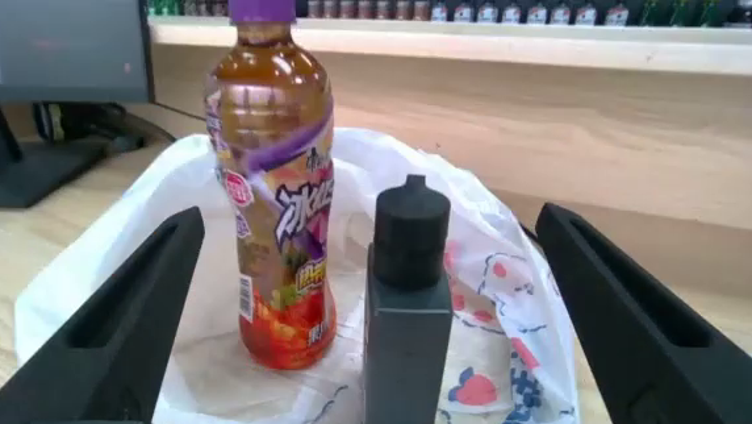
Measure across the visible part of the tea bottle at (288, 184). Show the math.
True size: about 5.8 cm
Edge pixels: (222, 186), (333, 184)
Size in pixels = sqrt((333 - 222)^2 + (186 - 184)^2) = 111 px
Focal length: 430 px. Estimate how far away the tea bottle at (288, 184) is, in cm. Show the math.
Distance from the camera = focal length * true size / size in pixels = 430 * 5.8 / 111 = 22.5 cm
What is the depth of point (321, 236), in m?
0.250
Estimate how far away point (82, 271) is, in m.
0.207
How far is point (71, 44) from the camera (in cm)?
46.1
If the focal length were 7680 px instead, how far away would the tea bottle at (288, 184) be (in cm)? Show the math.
Distance from the camera = focal length * true size / size in pixels = 7680 * 5.8 / 111 = 401.3 cm
